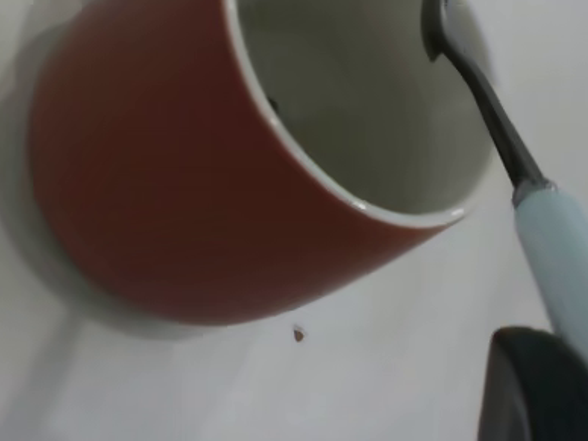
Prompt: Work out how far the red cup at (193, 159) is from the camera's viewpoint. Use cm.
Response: About 19.1 centimeters from the camera.

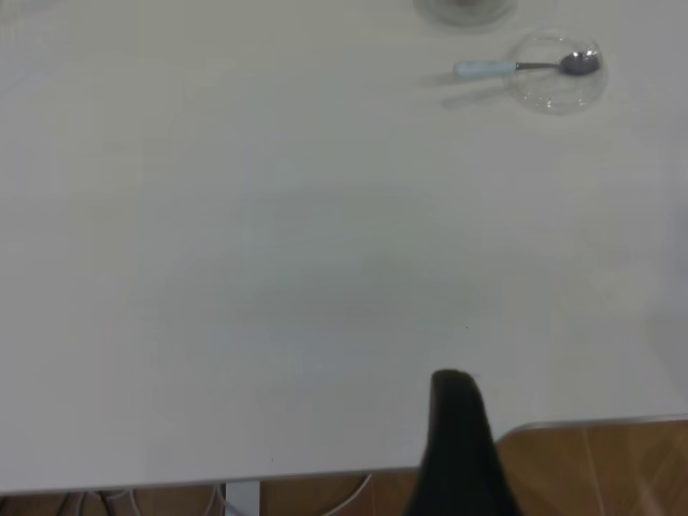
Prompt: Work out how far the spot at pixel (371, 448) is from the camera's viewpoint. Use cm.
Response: About 45.3 centimeters from the camera.

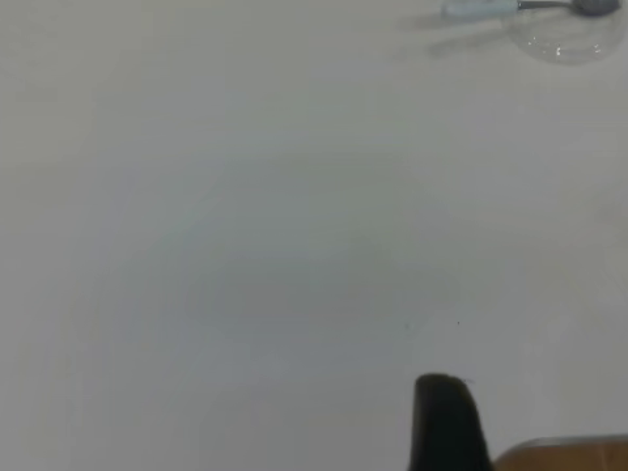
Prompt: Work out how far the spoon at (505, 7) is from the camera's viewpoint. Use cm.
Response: About 59.0 centimeters from the camera.

